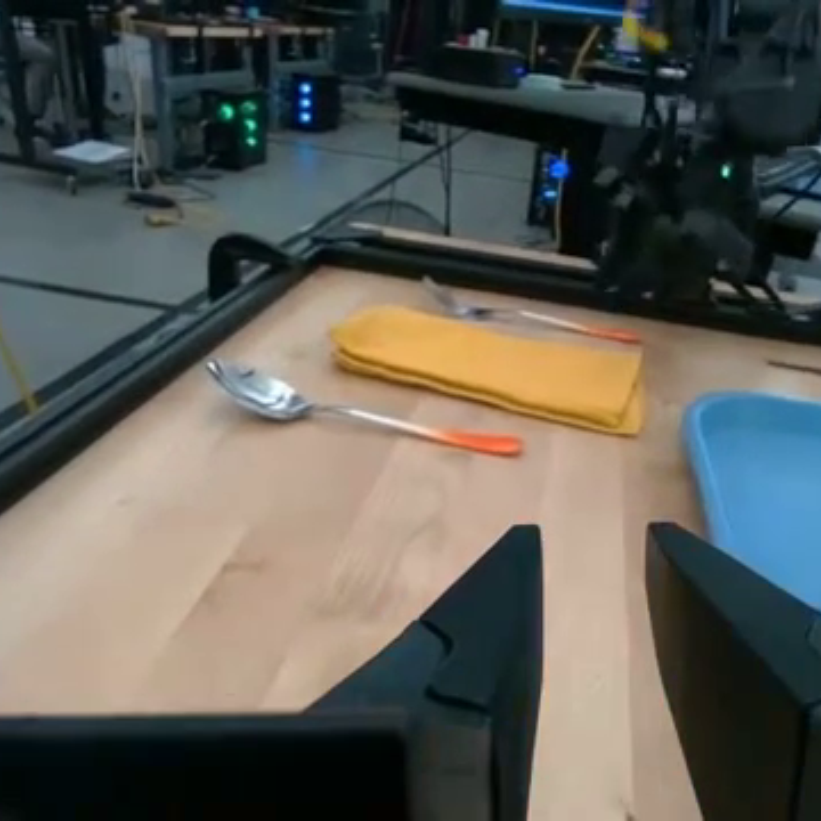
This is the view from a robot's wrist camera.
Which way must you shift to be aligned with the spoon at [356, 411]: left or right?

left

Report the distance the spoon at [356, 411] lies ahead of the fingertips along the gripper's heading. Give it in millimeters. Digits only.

356

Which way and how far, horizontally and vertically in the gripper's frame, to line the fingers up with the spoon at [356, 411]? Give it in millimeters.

117 to the left, then 105 down

